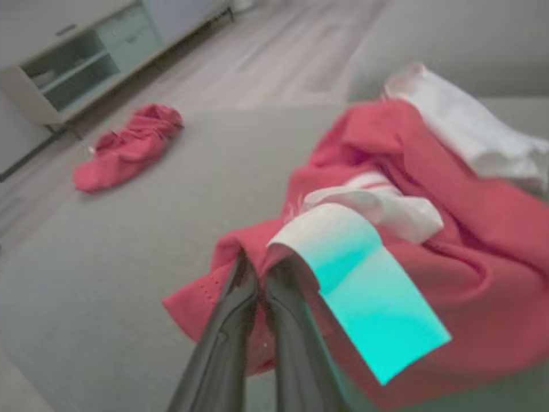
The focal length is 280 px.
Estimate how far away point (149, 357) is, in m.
0.240
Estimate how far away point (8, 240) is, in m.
1.238
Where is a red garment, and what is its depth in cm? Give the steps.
Pixel: (129, 149)
Opposite edges: (76, 187), (178, 111)
Span in the image = √((178 - 76)² + (187 - 111)²) = 127 px
Physical span ≈ 21.1 cm
Distance from the camera = focal length · physical span / span in the image = 280 · 21.1 / 127 = 46.5 cm
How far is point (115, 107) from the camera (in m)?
2.027
